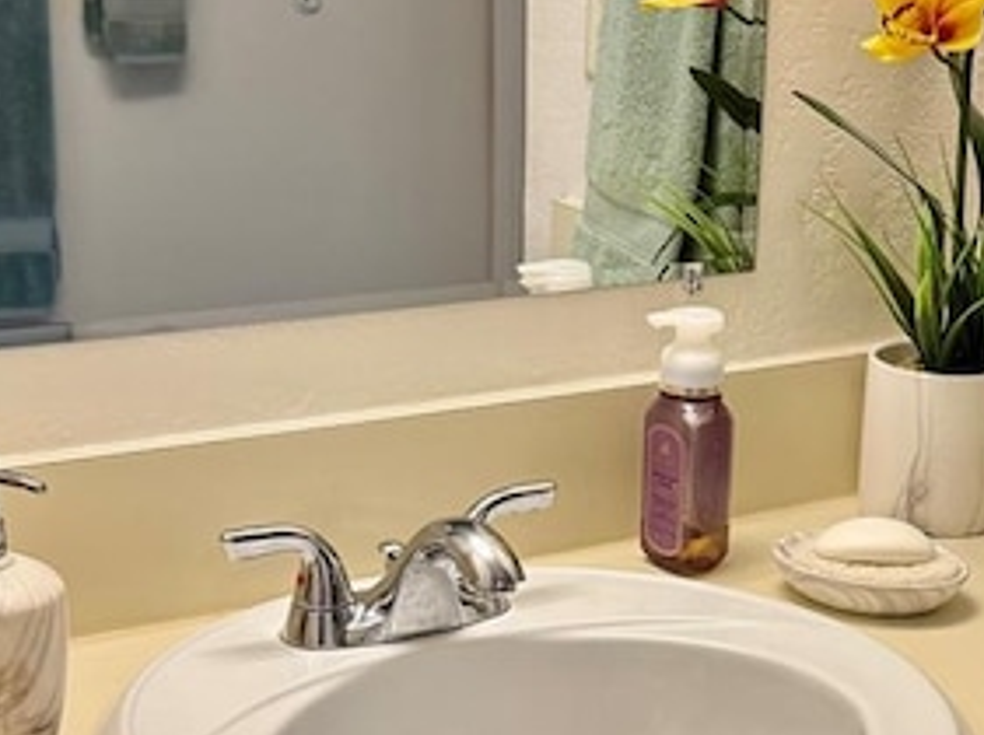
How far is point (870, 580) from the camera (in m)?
1.29
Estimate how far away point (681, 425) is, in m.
1.31
